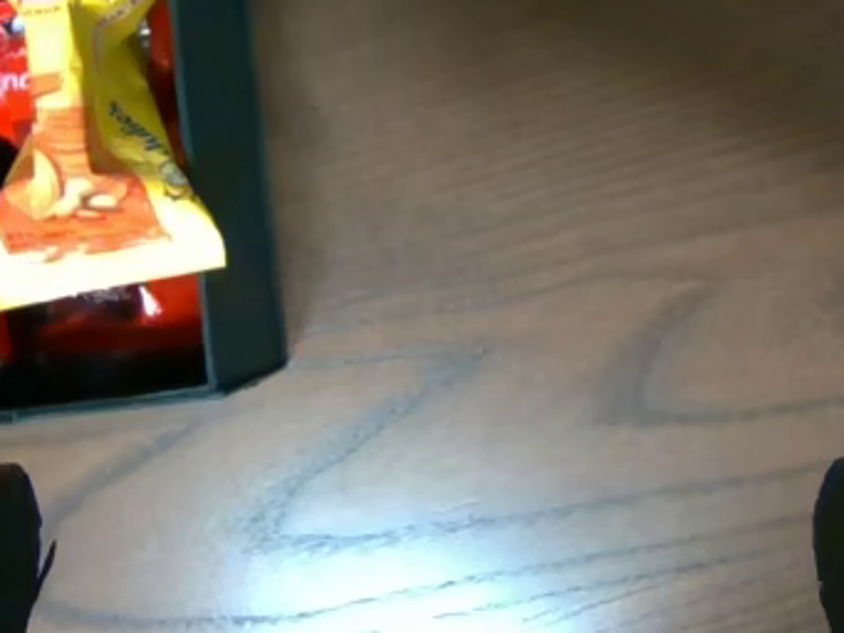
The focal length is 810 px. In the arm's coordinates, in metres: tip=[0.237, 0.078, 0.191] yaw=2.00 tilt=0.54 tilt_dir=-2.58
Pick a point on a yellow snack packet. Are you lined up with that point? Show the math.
Yellow snack packet: pixel (102, 223)
Spot straight below the gripper: (459, 382)
Offset right in the image ≈ -0.092 m
Offset up in the image ≈ 0.047 m
Image right, in the arm's axes = (cos(yaw), sin(yaw)) = (cos(2.00), sin(2.00)) = (-0.416, 0.909)
Image up, in the arm's axes = (-sin(yaw), cos(yaw)) = (-0.909, -0.416)
Move = offset right × image right + offset up × image up = -0.092 × (-0.416, 0.909) + 0.047 × (-0.909, -0.416) = (-0.004, -0.103) m
New position = tip + move = (0.237, 0.078) + (-0.004, -0.103) = (0.233, -0.025) m
Length of the move = √((-0.004)² + (-0.103)²) = 0.103 m
Lined up (within 0.02 m)? 0.103 ≥ 0.02, so no
